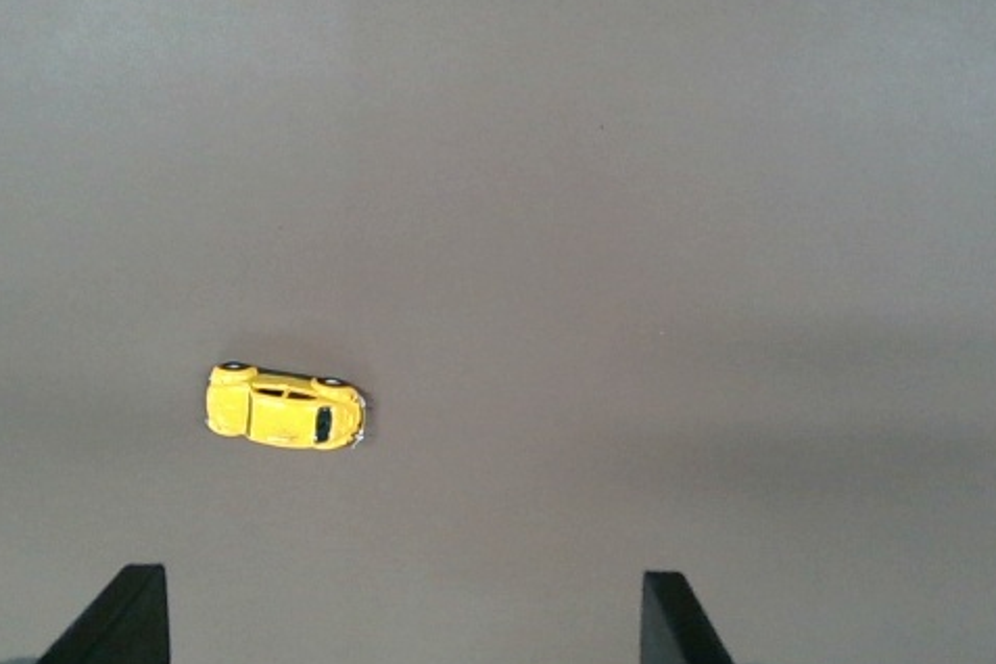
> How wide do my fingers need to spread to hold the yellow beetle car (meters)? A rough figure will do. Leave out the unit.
0.05
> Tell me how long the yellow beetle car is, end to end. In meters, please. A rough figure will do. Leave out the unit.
0.11
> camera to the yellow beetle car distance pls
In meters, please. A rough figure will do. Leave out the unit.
0.52
